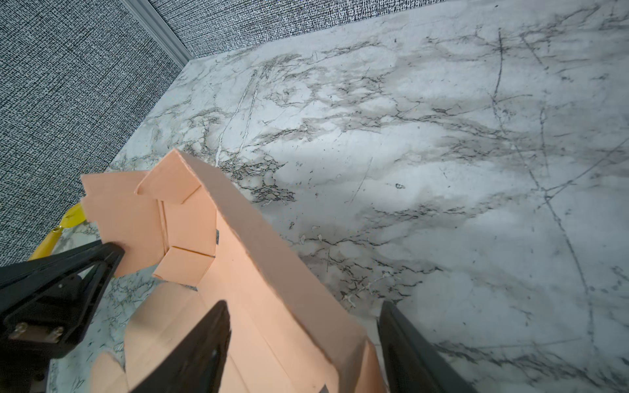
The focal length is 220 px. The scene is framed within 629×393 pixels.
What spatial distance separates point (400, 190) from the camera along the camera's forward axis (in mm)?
210

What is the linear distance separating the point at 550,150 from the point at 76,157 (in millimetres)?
843

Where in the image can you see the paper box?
(259, 259)

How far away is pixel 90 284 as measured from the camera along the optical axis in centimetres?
17.5

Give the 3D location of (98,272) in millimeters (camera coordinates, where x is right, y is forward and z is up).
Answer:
(-160, 172, -61)

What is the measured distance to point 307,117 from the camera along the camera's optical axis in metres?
0.313

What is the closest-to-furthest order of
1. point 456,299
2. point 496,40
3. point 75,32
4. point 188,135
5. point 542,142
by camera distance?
1. point 456,299
2. point 542,142
3. point 496,40
4. point 188,135
5. point 75,32

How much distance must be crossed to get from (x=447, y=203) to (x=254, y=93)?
0.355m

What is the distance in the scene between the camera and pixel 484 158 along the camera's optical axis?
0.629 ft

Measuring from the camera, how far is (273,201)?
0.882 feet

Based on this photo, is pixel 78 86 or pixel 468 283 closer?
pixel 468 283

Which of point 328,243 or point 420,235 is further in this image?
point 328,243

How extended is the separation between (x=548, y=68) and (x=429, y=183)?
15.0 centimetres

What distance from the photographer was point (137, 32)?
603mm

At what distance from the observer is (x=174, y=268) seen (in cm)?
21.1

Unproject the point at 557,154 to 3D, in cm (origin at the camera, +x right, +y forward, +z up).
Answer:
(19.7, 17.1, 2.5)

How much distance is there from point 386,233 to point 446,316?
2.68 inches

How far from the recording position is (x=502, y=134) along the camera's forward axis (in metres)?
0.195
